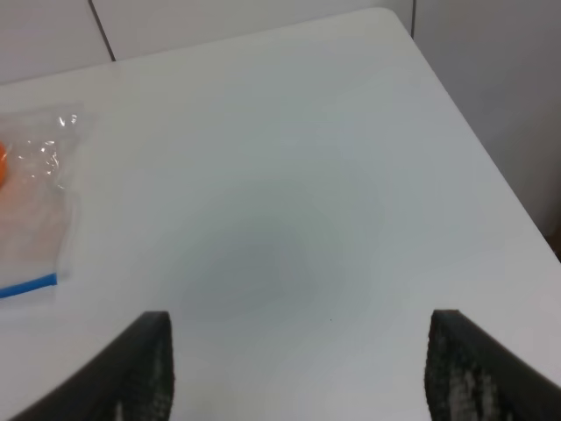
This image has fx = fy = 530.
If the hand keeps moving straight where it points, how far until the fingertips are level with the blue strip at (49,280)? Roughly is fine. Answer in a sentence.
The forward distance from the fingertips along the approach axis to the blue strip at (49,280) is 29 centimeters.
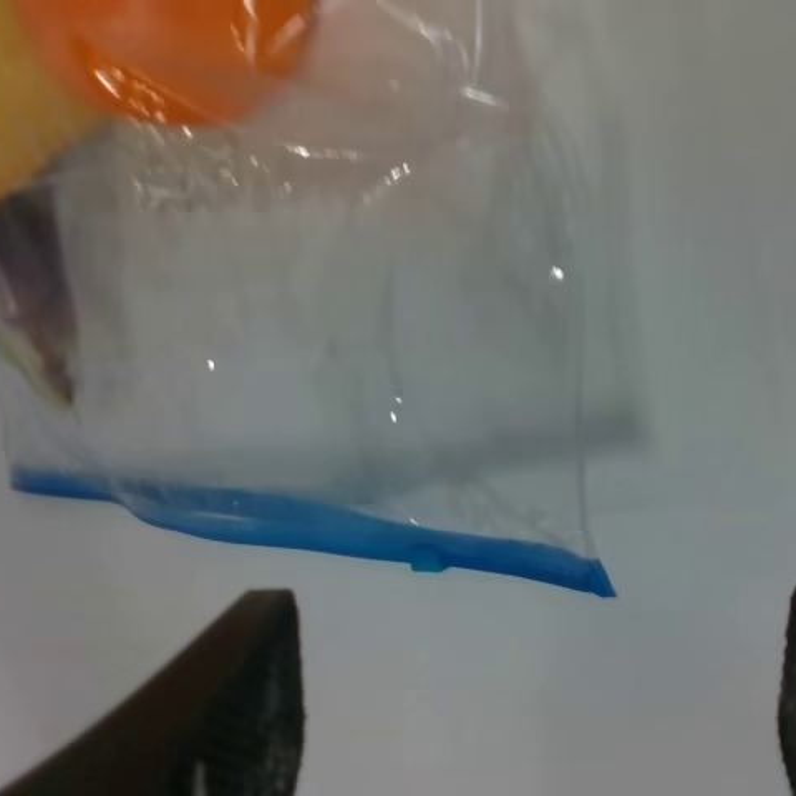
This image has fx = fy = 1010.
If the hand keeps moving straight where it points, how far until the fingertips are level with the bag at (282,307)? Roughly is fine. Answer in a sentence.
The forward distance from the fingertips along the approach axis to the bag at (282,307) is 18 centimeters.
